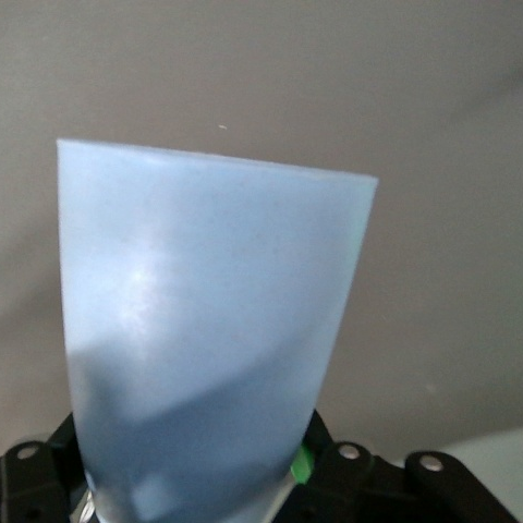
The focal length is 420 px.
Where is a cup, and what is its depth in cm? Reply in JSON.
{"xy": [207, 266], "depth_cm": 7.7}
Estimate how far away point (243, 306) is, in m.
0.081
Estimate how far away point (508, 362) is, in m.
0.613
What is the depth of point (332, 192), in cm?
7.7
